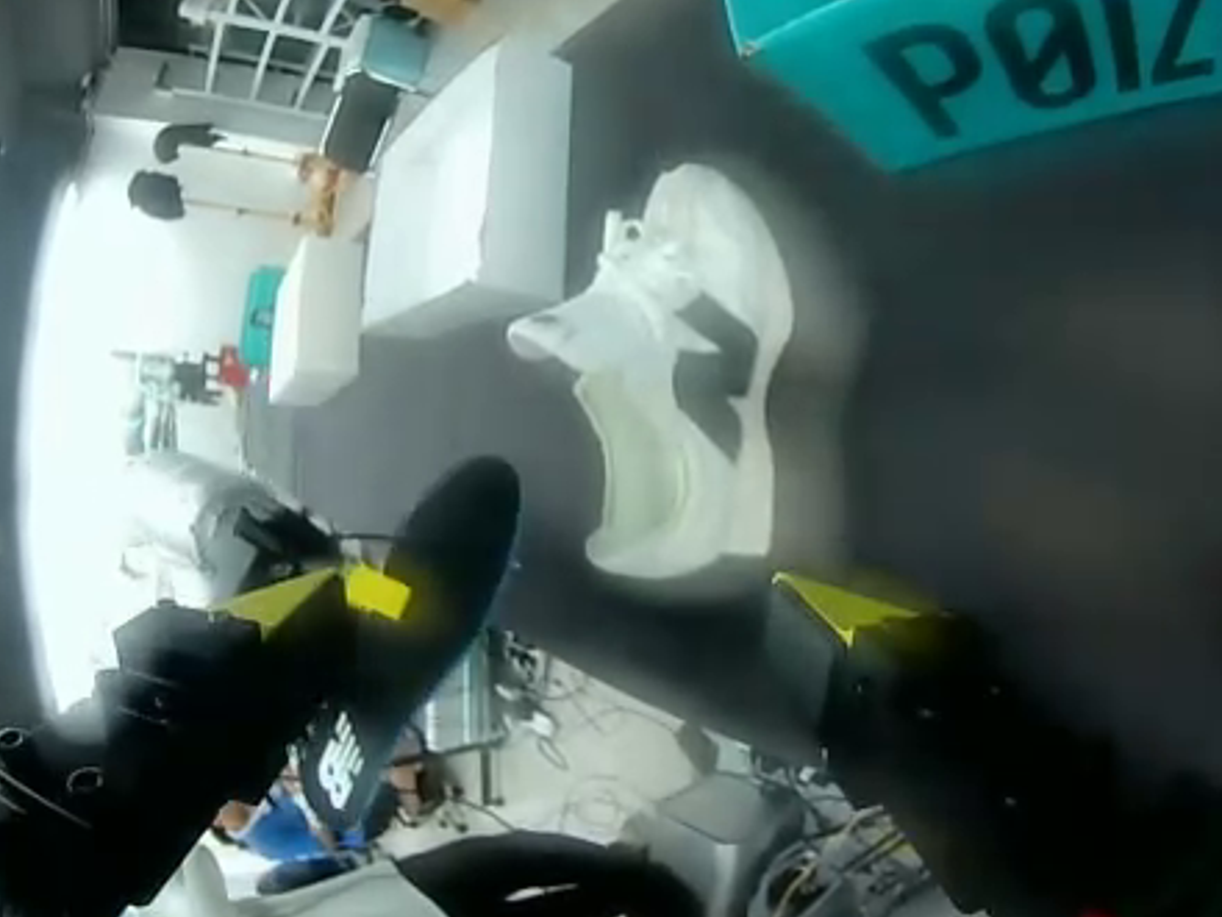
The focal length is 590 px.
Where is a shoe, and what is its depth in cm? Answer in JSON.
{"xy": [673, 343], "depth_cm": 35.3}
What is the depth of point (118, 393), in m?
1.392
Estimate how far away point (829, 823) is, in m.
0.809
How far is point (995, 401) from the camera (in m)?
0.258
